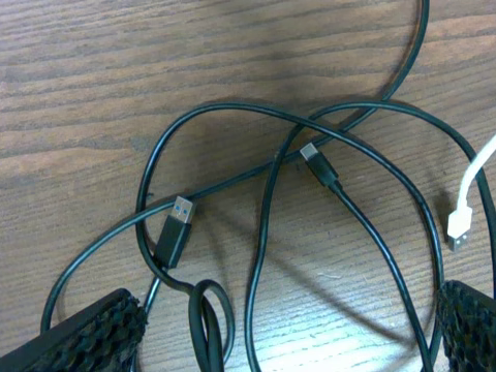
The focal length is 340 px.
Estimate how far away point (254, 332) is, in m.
0.189
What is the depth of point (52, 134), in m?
0.204
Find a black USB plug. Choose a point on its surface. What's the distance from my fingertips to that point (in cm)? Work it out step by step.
Where the fingertips would meet: at (282, 305), depth ≈ 9.5 cm
Black USB plug: at (174, 237), depth ≈ 18.5 cm
Ahead = object depth − fingertip depth = 18.5 − 9.5 = 9.0 cm
Right of the fingertips ≈ -6.1 cm
Down from the fingertips ≈ -0.6 cm
Total distance = √(ahead² + right² + down²) = √(9.0² + (-6.1)² + (-0.6)²) = 10.9 cm
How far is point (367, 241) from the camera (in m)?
0.197
